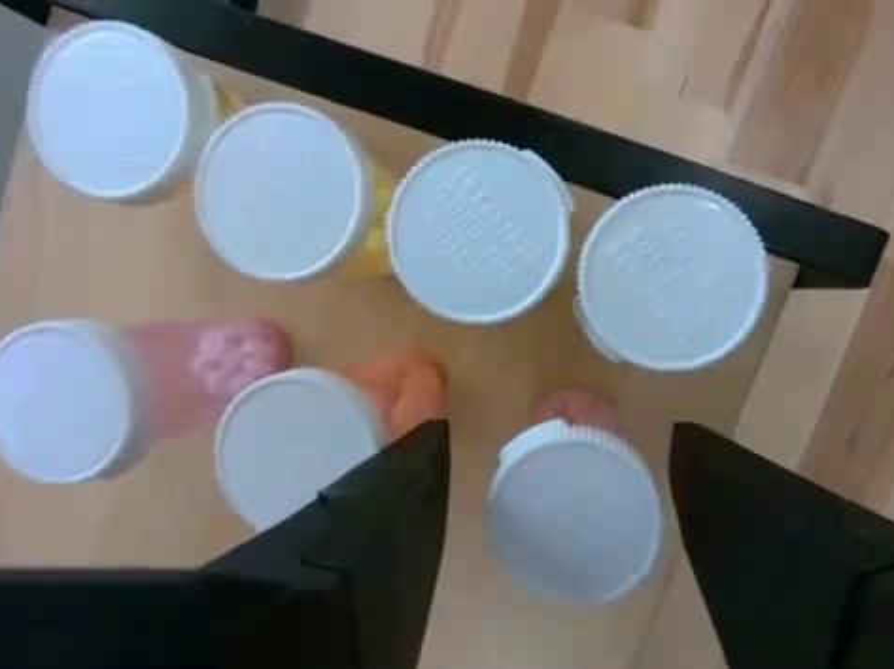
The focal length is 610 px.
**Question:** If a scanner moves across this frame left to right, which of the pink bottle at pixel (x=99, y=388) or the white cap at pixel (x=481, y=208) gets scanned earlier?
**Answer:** The pink bottle.

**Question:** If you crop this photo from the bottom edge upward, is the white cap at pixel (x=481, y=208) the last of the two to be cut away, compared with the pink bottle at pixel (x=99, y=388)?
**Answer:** Yes.

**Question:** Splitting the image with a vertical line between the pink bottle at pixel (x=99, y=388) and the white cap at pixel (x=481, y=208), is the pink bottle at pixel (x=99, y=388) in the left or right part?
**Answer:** Left.

